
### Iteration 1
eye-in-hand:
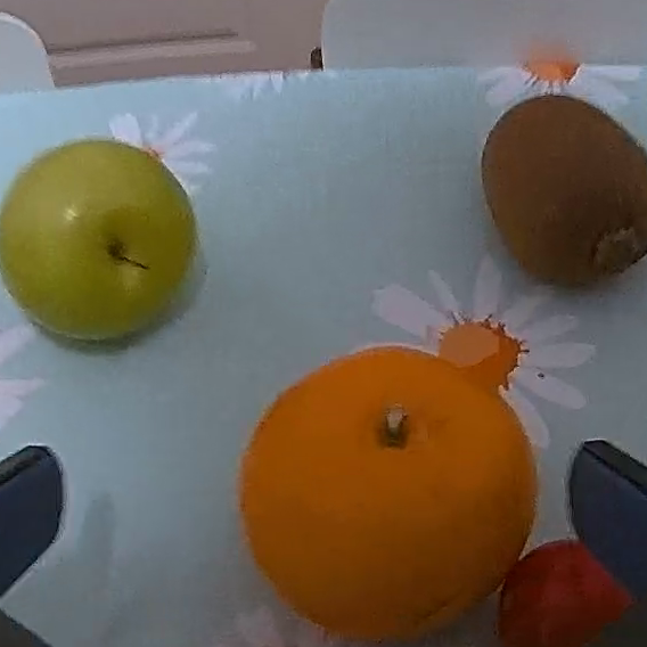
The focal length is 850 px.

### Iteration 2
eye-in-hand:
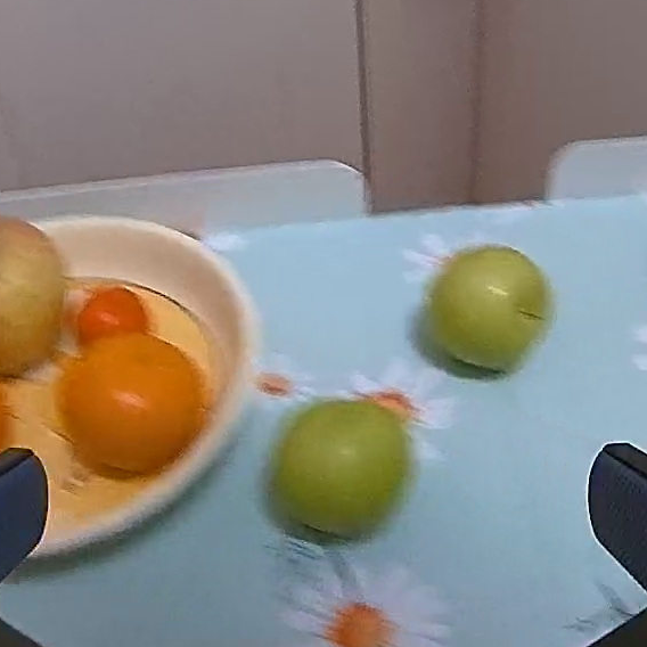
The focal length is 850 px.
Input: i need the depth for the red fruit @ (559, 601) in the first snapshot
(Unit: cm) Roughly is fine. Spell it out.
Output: Fifteen centimetres.
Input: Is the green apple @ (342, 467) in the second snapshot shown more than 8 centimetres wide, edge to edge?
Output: No.
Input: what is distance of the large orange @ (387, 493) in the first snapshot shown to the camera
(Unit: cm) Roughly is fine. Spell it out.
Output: Fifteen centimetres.
